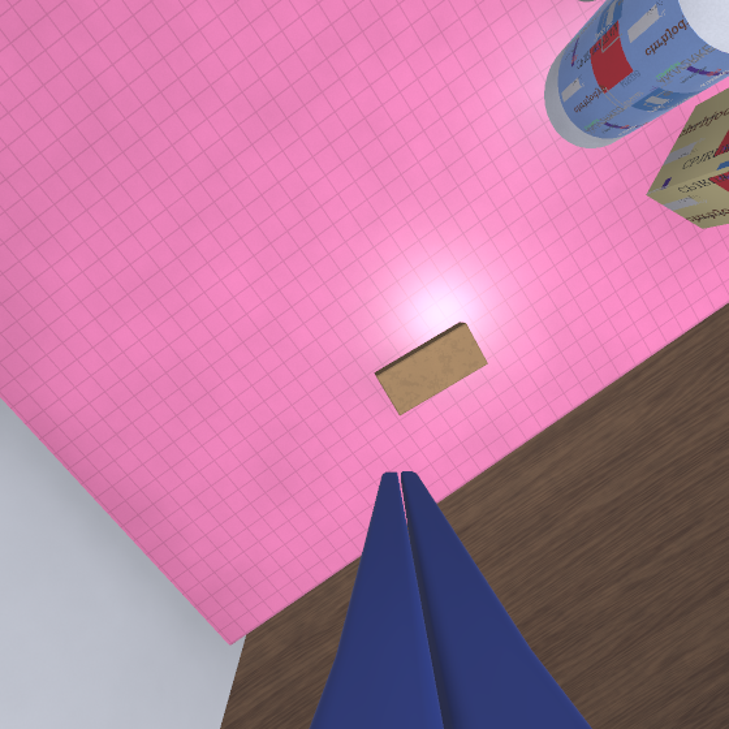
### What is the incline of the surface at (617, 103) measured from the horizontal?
About 90 deg

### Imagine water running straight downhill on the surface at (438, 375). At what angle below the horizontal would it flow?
About 0 deg

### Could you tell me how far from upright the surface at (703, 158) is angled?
About 0 deg

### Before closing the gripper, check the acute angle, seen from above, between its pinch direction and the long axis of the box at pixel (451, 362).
About 30 deg

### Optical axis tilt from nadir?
About 10 deg

